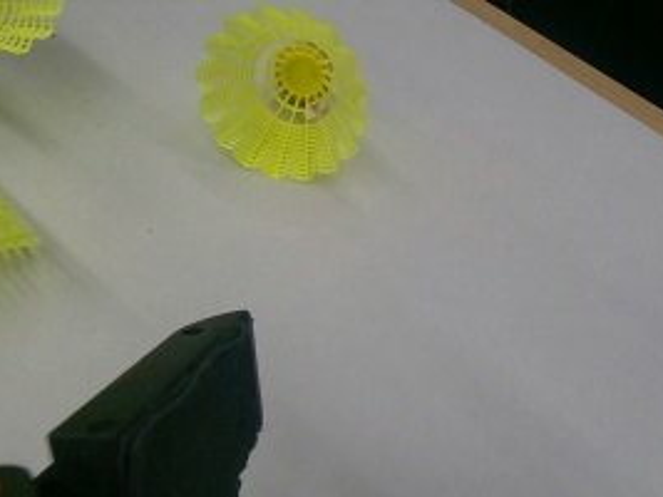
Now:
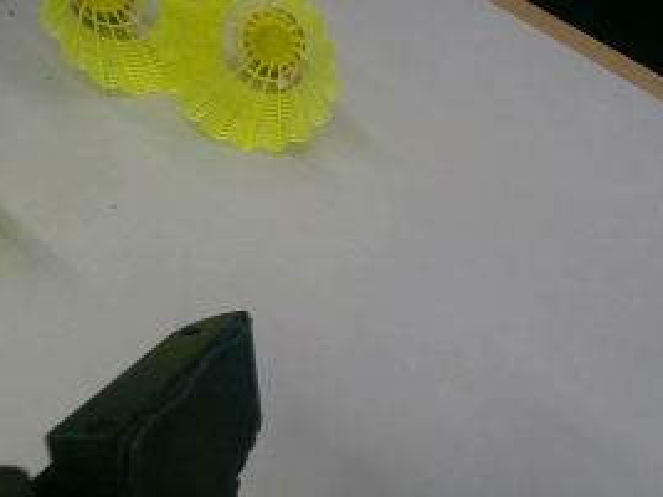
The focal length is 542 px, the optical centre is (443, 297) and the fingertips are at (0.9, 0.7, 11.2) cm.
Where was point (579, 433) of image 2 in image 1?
[578, 449]
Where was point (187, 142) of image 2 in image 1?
[219, 169]
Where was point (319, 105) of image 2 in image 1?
[346, 138]
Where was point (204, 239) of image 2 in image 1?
[234, 265]
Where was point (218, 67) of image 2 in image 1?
[250, 96]
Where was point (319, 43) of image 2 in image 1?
[350, 80]
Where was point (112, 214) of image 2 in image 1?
[149, 239]
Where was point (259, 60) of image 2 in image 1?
[288, 90]
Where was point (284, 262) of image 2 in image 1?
[308, 288]
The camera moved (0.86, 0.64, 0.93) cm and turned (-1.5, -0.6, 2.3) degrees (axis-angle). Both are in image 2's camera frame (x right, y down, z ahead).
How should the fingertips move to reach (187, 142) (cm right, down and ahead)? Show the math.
In image 1: (219, 169)
Lens distortion: small
Without the rotation = (219, 169) rotated by (1.5, 0.6, -2.3) degrees = (219, 164)
Parallax in x = 219 − 187 = 32 px
Pixels from centre = 219 − 443 = -224 px
Depth = (focal length × move right − pixels from centre × move ahead) ÷ parallax = (542 × 0.86 − (-224) × 0.93) ÷ 32 = (466.12 − (-208.32)) ÷ 32 = 674.44 ÷ 32 = 21.1 cm
Right of the camera = (x − centre x) × depth ÷ focal length = (187 − 443) × 21.1 ÷ 542 = -10.0 cm
Down from the camera = (y − centre y) × depth ÷ focal length = (142 − 297) × 21.1 ÷ 542 = -6.0 cm
From the fingertips = (right, down, depth) − fingertips = (-10.0, -6.0, 21.1) − (0.9, 0.7, 11.2) = (-10.9, -6.7, 9.9) cm
Would the fingertips close on that exact spot? no
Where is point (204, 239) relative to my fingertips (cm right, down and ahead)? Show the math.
In image 1: (234, 265)
Lens distortion: small
Without the rotation = (234, 265) rotated by (1.5, 0.6, -2.3) degrees = (239, 259)
Parallax in x = 239 − 204 = 35 px
Pixels from centre = 239 − 443 = -204 px
Depth = (focal length × move right − pixels from centre × move ahead) ÷ parallax = (542 × 0.86 − (-204) × 0.93) ÷ 35 = (466.12 − (-189.72)) ÷ 35 = 655.84 ÷ 35 = 18.7 cm
Right of the camera = (x − centre x) × depth ÷ focal length = (204 − 443) × 18.7 ÷ 542 = -8.2 cm
Down from the camera = (y − centre y) × depth ÷ focal length = (239 − 297) × 18.7 ÷ 542 = -2.0 cm
From the fingertips = (right, down, depth) − fingertips = (-8.2, -2.0, 18.7) − (0.9, 0.7, 11.2) = (-9.1, -2.7, 7.5) cm
Would the fingertips close on that exact spot? no
